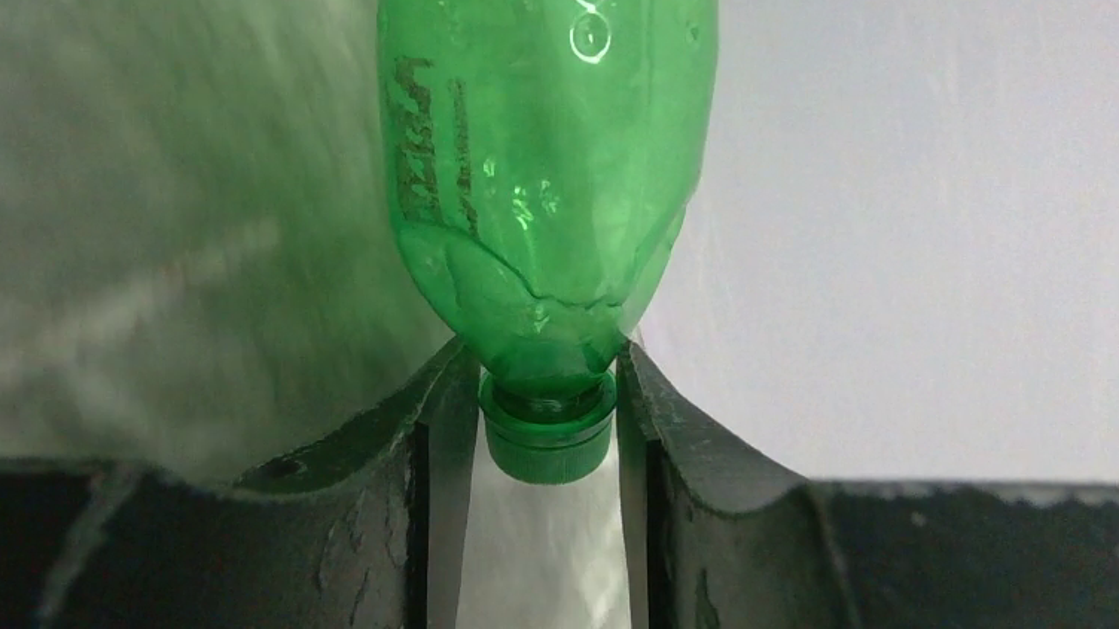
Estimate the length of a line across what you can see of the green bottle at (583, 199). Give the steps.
Actual size ~ 5.1 cm
Opposite edges: (390, 199), (688, 199)
Size in pixels = 688 - 390 = 298 px
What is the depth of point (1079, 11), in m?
0.155
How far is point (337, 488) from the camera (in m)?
0.065
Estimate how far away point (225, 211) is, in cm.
11.2
